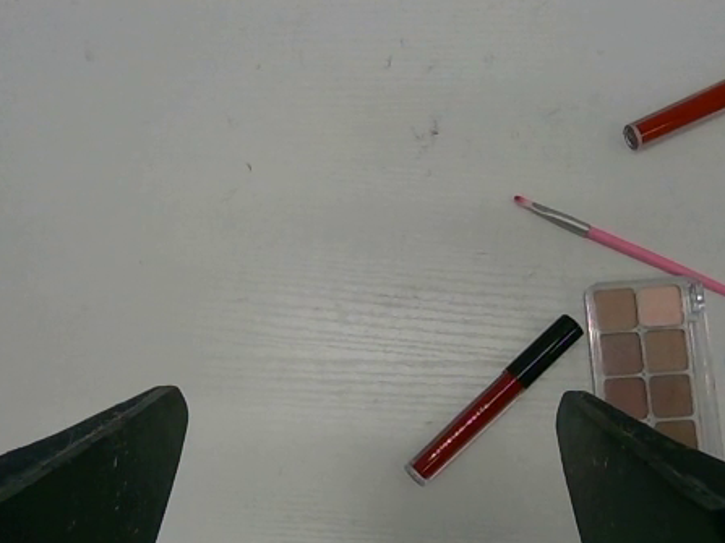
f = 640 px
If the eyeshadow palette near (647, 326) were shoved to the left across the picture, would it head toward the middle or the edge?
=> the middle
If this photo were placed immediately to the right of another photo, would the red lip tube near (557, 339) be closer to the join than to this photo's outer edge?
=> no
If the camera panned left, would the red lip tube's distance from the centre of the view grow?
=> yes
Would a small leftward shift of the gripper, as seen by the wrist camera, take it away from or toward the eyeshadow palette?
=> away from
